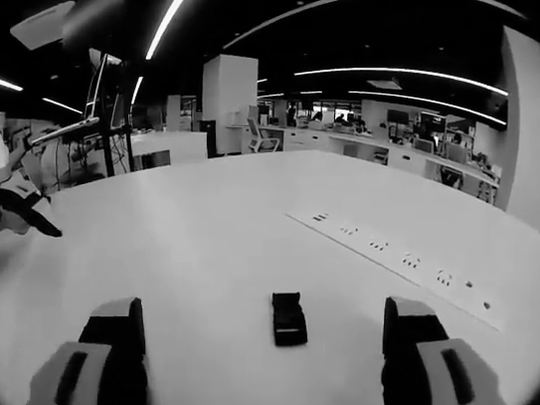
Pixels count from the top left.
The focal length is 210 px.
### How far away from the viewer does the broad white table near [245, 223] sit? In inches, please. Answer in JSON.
{"estimate_in": 9.7}

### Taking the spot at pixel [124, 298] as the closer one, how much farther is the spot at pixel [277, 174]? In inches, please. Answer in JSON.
{"estimate_in": 13.4}

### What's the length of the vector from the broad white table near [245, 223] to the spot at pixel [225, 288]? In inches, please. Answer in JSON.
{"estimate_in": 4.2}

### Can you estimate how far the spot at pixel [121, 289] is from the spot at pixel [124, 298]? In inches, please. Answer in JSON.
{"estimate_in": 0.5}

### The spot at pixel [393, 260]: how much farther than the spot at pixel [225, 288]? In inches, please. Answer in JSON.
{"estimate_in": 1.2}

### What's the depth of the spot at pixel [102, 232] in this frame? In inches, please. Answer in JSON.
{"estimate_in": 8.2}

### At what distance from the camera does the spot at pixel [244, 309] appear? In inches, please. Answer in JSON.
{"estimate_in": 5.1}

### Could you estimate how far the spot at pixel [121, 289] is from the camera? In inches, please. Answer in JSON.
{"estimate_in": 5.1}

